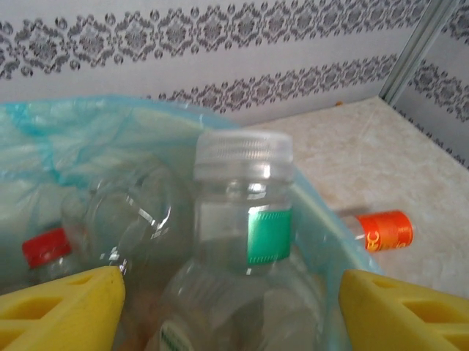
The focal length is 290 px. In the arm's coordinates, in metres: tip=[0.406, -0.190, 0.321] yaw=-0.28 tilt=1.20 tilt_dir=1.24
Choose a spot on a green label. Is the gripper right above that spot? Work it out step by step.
Green label: pixel (270, 238)
Where the gripper would land: (227, 296)
Offset right in the picture ≈ 0.014 m
Offset up in the picture ≈ 0.019 m
Picture right, in the arm's axes = (cos(yaw), sin(yaw)) = (cos(-0.28), sin(-0.28)) = (0.961, -0.276)
Picture up, in the arm's axes = (-sin(yaw), cos(yaw)) = (0.276, 0.961)
Move = offset right × picture right + offset up × picture up = 0.014 × (0.961, -0.276) + 0.019 × (0.276, 0.961) = (0.019, 0.014) m
Goal = tip + move = (0.406, -0.190) + (0.019, 0.014) = (0.425, -0.176) m
Distance to move = √(0.019² + 0.014²) = 0.024 m
Lined up (within 0.02 m)? 0.024 ≥ 0.02, so no
